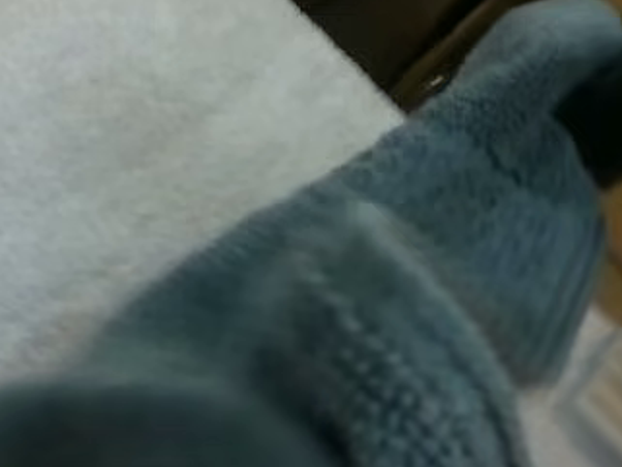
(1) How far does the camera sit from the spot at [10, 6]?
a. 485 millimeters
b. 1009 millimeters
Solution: a
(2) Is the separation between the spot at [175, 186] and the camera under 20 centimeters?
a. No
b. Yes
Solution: a
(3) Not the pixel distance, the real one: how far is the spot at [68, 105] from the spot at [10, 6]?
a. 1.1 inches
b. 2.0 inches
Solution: b
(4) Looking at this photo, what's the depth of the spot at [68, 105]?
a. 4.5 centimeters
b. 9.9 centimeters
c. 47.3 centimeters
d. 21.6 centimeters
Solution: c
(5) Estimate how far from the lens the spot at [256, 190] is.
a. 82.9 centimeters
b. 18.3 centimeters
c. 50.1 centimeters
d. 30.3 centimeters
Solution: c
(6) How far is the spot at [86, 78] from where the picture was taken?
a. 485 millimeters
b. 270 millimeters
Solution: a
